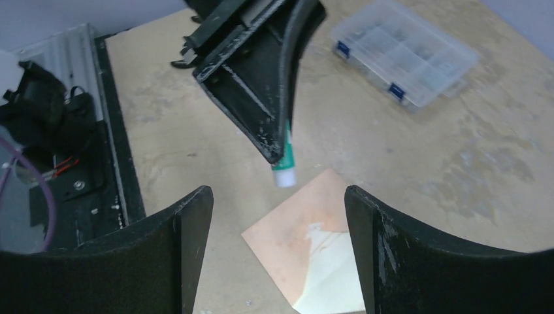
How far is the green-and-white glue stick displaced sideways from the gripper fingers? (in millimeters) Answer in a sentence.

Measured left/right from the fingertips, the green-and-white glue stick sits 3 millimeters right.

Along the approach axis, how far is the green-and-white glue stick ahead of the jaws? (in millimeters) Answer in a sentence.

Along where the gripper points, the separation between its tips and the green-and-white glue stick is 66 millimeters.

